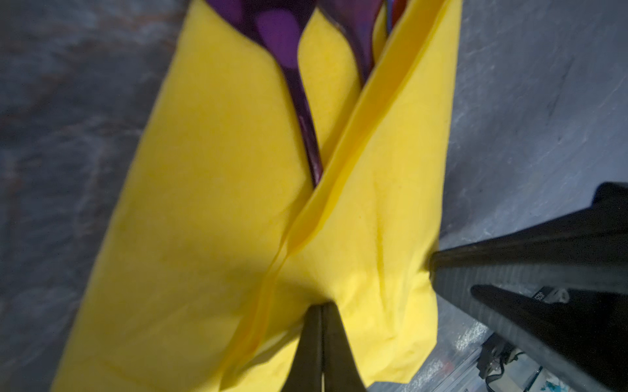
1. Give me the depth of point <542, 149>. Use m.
0.148
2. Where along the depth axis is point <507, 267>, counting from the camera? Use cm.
8.3
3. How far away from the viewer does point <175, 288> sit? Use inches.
2.5
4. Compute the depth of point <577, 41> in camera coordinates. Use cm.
12.2
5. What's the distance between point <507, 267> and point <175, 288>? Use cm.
11.4
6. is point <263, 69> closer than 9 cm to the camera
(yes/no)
Yes
